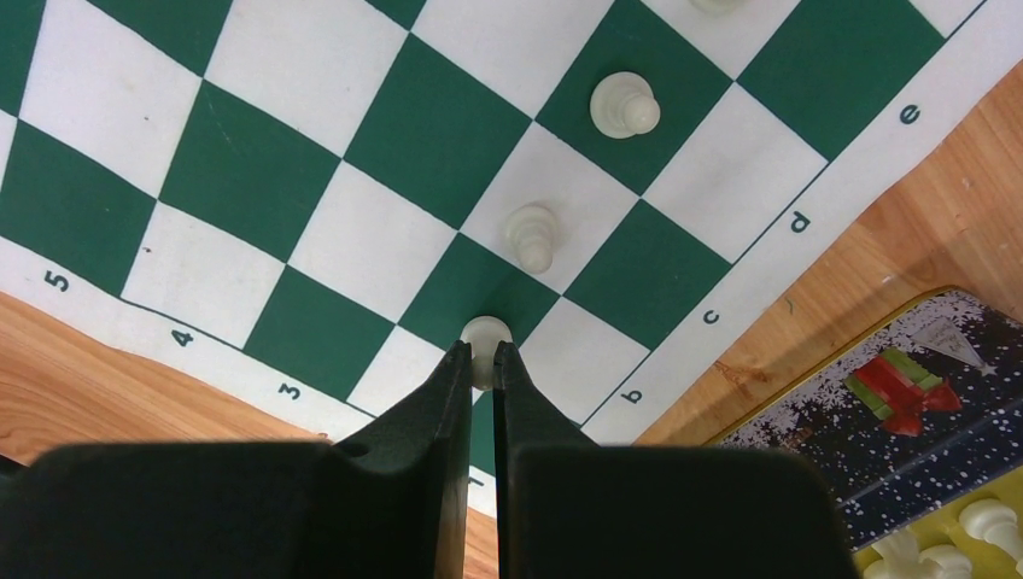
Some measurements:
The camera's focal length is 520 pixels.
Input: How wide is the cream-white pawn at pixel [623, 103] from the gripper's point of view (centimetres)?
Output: That'd be about 1.5 centimetres.
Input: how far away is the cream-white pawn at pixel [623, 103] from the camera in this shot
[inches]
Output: The cream-white pawn at pixel [623, 103] sits about 4.9 inches away.
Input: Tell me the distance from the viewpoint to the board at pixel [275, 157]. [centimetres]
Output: 13.8 centimetres or so.
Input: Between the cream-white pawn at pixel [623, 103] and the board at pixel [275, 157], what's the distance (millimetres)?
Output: That's roughly 91 millimetres.
